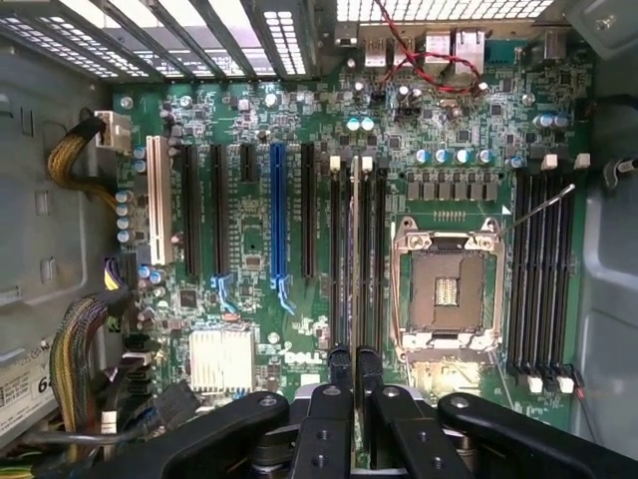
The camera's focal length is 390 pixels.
Measure point (316, 423) to the CPU socket at pixel (445, 290), straight line. Measure in cm. -> 20.2 cm
delta depth point (589, 165) vs point (199, 15)? Measure in cm. -> 8.4 cm
How far away does the CPU socket at pixel (445, 290) sit from the point where this was shot? Measure in cm. -> 27.1 cm
